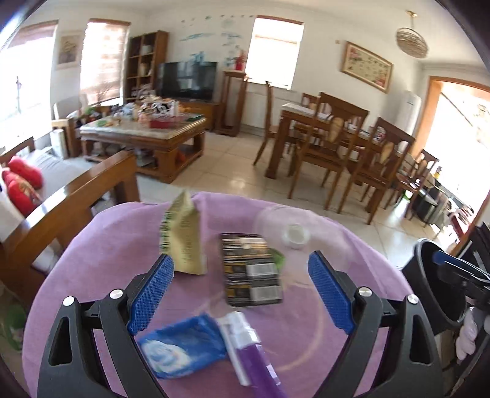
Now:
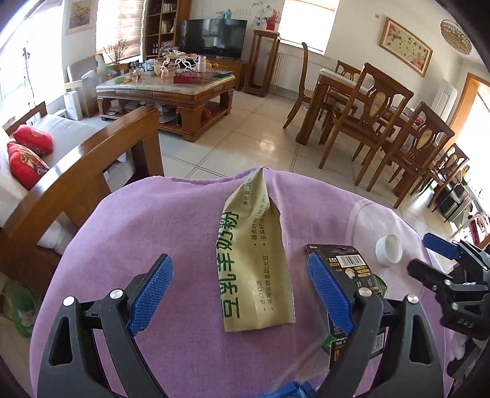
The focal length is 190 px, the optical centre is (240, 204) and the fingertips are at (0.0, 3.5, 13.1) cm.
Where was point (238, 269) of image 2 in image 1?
[171, 243]
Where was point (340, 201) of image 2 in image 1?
[254, 208]
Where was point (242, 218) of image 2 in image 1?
[174, 214]
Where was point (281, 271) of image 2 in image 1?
[198, 245]
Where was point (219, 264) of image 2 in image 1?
[161, 243]
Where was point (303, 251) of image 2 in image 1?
[218, 237]
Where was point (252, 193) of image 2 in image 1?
[181, 200]
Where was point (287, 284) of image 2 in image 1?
[201, 252]
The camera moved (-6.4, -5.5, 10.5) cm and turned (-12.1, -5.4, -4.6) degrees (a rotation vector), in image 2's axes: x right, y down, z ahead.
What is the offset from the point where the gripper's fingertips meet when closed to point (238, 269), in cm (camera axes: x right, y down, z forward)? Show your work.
Match in image 1: (171, 243)
Lens distortion: small
With the camera's turn undone = (171, 243) rotated by (12.1, 5.4, 4.6) degrees = (191, 197)
Disparity in y = 197 - 269 = -72 px
Pixels from centre = 197 - 204 = -7 px
Depth = (focal length * move down - pixels from centre * move ahead) / disparity = (190 * (-5.5) - (-7) * 10.5) / (-72) = (-1045 - (-73.5)) / (-72) = -971.5 / (-72) = 13.5 cm
Right of the camera ≈ -0.2 cm
Down from the camera ≈ 4.8 cm
From the fingertips = (right, down, depth) - fingertips = (-0.2, 4.8, 13.5) - (0.0, 3.5, 13.1) = (-0.2, 1.3, 0.4) cm
Is that point where the fingertips would close? maybe
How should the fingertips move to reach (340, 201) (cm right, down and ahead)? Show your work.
Match in image 1: (254, 208)
Lens distortion: too large to triangulate
Estimated depth ≈ 20.1 cm
Right of the camera ≈ 11.8 cm
Down from the camera ≈ -0.4 cm
From the fingertips = (right, down, depth) - fingertips = (11.8, -0.4, 20.1) - (0.0, 3.5, 13.1) = (11.8, -3.9, 7.0) cm
Is that point where the fingertips would close? no
